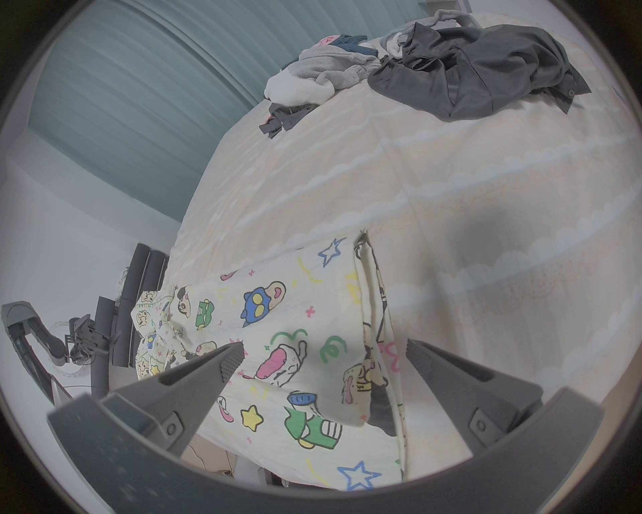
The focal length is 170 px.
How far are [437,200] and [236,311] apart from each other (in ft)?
0.718

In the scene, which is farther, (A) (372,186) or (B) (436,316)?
(A) (372,186)

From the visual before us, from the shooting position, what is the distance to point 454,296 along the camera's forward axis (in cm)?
9.0

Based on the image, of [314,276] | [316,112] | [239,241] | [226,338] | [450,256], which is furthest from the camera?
[316,112]

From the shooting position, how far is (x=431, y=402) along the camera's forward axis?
7.2 centimetres

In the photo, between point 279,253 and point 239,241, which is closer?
point 279,253

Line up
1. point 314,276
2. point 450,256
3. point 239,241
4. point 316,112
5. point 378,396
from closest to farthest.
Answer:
1. point 378,396
2. point 450,256
3. point 314,276
4. point 239,241
5. point 316,112

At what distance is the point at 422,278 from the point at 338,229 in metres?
0.083

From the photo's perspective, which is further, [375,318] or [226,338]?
[226,338]

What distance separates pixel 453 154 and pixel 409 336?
16.0 centimetres

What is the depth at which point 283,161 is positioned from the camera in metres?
0.268

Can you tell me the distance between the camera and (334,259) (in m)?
0.128

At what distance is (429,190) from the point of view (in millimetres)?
122

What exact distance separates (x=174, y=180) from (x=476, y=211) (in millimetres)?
2193

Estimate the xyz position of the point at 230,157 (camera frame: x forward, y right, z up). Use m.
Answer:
(0.525, -0.323, 0.357)

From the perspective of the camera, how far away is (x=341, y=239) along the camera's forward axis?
5.19 inches

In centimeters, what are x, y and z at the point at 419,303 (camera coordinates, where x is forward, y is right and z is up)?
(10.0, 6.3, -3.0)

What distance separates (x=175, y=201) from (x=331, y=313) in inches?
90.59

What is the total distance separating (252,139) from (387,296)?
586 mm

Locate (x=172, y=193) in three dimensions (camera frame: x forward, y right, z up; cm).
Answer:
(146.3, -162.0, 69.4)

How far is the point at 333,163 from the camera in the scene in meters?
0.198

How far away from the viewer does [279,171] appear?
259 millimetres

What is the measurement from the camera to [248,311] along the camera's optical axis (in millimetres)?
163
